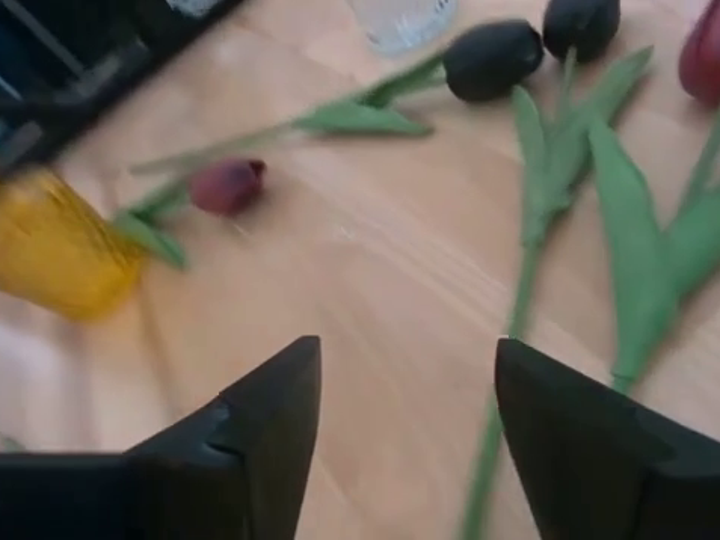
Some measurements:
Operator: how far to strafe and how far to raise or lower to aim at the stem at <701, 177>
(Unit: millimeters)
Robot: 102 mm to the right / 28 mm up
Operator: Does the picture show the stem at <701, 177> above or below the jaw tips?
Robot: Above
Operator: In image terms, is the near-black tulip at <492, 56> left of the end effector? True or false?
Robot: False
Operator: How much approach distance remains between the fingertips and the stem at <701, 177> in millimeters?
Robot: 68 mm
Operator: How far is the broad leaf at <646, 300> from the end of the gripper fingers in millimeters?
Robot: 85 mm
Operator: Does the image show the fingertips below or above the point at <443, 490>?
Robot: Above
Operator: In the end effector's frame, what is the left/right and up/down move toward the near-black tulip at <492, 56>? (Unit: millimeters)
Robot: 48 mm to the right / 70 mm up
